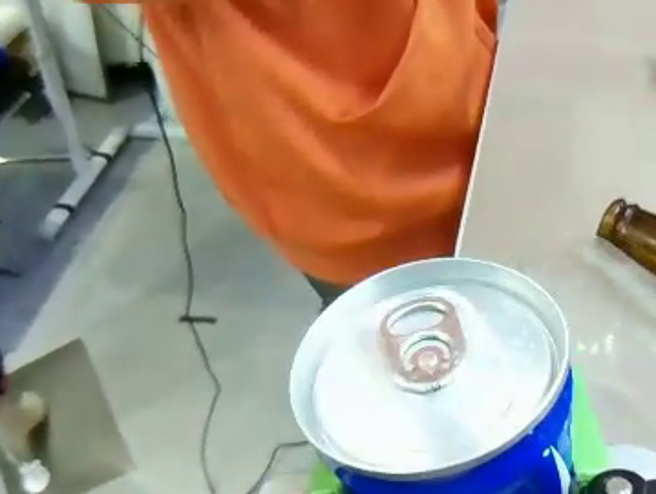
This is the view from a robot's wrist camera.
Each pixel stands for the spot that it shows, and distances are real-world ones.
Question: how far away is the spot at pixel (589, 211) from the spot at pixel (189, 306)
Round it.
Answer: Roughly 1.3 metres in a straight line.

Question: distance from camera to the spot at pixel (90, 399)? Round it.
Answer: I'd estimate 1.4 metres.

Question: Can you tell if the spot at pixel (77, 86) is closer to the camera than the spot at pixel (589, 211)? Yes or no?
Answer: no

